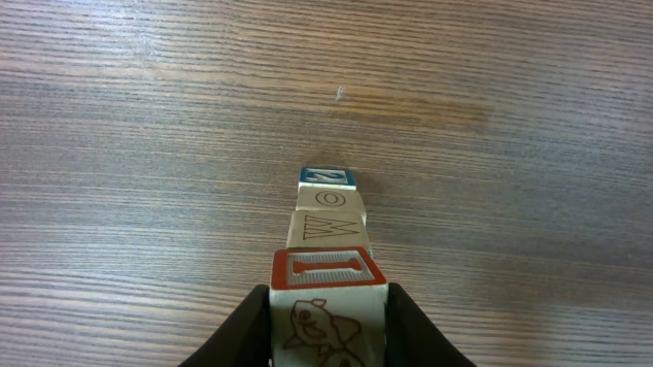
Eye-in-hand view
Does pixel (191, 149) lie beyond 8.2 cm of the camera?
yep
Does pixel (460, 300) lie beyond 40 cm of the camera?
nope
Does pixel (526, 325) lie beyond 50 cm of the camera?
nope
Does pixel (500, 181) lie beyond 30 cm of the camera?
nope
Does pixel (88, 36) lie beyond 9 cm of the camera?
yep
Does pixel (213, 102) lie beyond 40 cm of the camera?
nope
